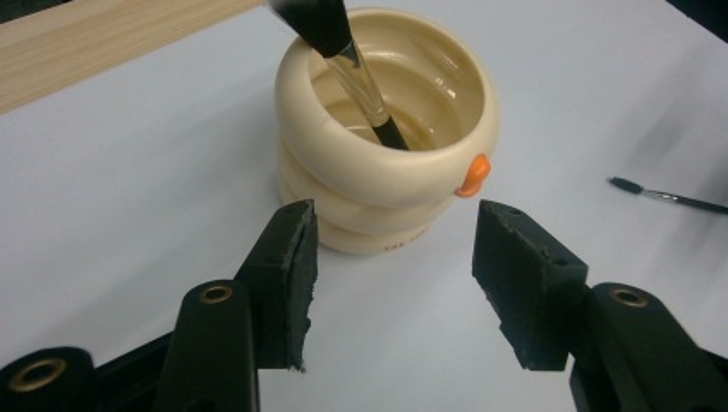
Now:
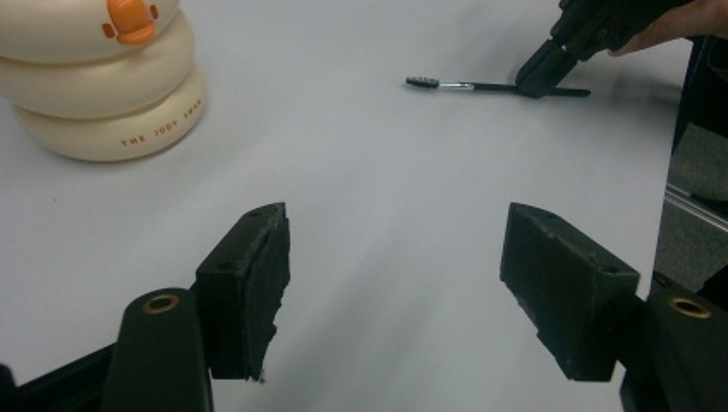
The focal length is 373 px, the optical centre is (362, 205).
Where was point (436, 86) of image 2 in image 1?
[640, 192]
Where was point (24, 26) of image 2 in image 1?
[393, 191]
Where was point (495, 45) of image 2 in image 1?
[694, 137]
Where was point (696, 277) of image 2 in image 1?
out of view
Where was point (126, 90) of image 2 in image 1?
[420, 218]
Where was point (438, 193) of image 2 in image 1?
hidden
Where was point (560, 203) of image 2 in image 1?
out of view
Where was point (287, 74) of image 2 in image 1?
[497, 153]
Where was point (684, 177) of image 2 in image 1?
out of view
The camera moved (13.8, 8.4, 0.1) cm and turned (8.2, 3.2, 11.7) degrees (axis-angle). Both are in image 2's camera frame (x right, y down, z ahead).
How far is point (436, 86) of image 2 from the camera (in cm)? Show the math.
Match in image 1: (640, 192)
Lens distortion: small
With the camera's turn undone = (640, 192) rotated by (-8.2, -3.2, -11.7) degrees = (605, 193)
Shift in x = 605 − 436 = 169 px
Pixels from centre = 605 − 362 = 243 px
Depth = (focal length × move right − pixels from centre × move ahead) / shift = (373 × 13.8 − 243 × 0.1) / 169 = (5147.4 − 24.3) / 169 = 5123.1 / 169 = 30.3 cm
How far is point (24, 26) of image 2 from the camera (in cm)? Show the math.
Match in image 1: (393, 191)
Lens distortion: small
With the camera's turn undone = (393, 191) rotated by (-8.2, -3.2, -11.7) degrees = (374, 240)
Shift in x = 374 − 24 = 350 px
Pixels from centre = 374 − 362 = 12 px
Depth = (focal length × move right − pixels from centre × move ahead) / shift = (373 × 13.8 − 12 × 0.1) / 350 = (5147.4 − 1.2) / 350 = 5146.2 / 350 = 14.7 cm
